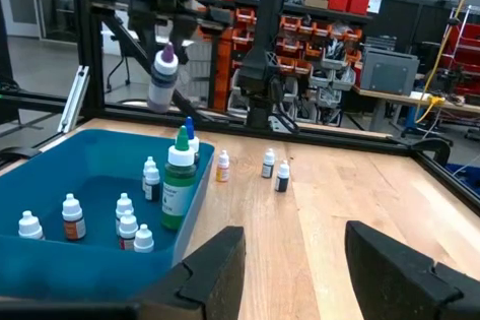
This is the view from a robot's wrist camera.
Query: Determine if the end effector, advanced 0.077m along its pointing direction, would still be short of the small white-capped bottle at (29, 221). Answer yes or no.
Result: yes
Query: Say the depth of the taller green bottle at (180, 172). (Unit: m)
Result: 0.347
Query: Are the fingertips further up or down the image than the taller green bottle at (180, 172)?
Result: down
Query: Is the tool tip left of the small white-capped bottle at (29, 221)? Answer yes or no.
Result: no
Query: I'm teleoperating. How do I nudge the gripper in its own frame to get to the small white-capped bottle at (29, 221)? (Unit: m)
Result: left 0.209; down 0.076; forward 0.148
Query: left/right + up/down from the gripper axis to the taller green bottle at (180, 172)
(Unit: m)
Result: left 0.101; down 0.061
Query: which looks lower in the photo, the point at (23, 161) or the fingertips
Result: the fingertips
